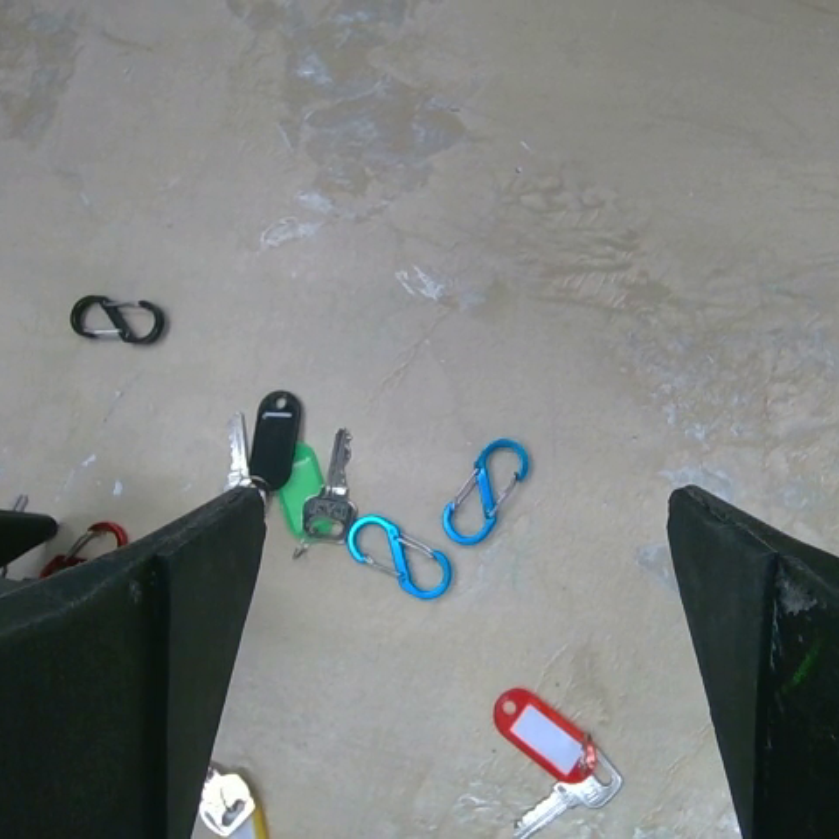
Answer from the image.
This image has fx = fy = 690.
**Horizontal direction for moving the red clip at x=98, y=528 to the red-tagged key? (left/right)**
Right.

**Lateral avoidance of the black clip at x=91, y=301: which direction should the gripper move?**
Right.

**Does pushing the gripper 4cm ahead make its fingertips overshoot the red clip at x=98, y=528? Reply YES or NO.**
NO.

**Is the red clip at x=98, y=528 down or up from the red-tagged key as it appears in the image?**
Up.

**To reach the black clip at x=91, y=301 in this image, which way should the red-tagged key go vertically?**
Up.

